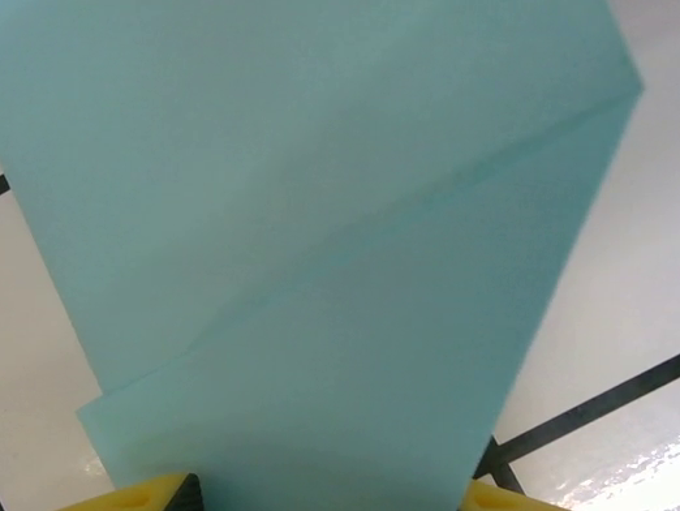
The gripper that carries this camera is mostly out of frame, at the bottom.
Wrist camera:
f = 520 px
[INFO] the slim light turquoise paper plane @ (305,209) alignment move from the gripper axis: 2mm to the left, 45mm up
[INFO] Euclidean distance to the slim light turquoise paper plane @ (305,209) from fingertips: 55mm
